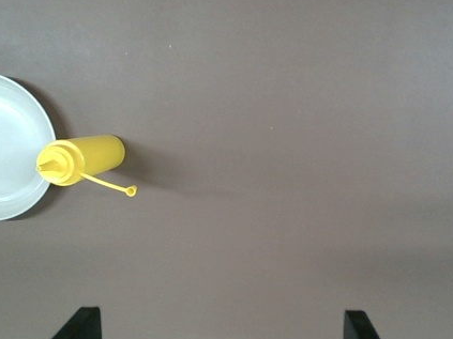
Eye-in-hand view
Question: Is moving up or moving down in the wrist cam view what aims the gripper at the yellow mustard bottle located at column 85, row 157? Answer in a sentence.
Answer: Go up to aim at the yellow mustard bottle located at column 85, row 157.

Question: Is the gripper to the left of the yellow mustard bottle located at column 85, row 157 in the image? (Y/N)
Answer: N

Question: Ignoring left-right and up-down, how far ahead of the fingers along the tool axis is the yellow mustard bottle located at column 85, row 157? No need to be exact. Tell me briefly.
Answer: Roughly 0.28 metres ahead of the tips.

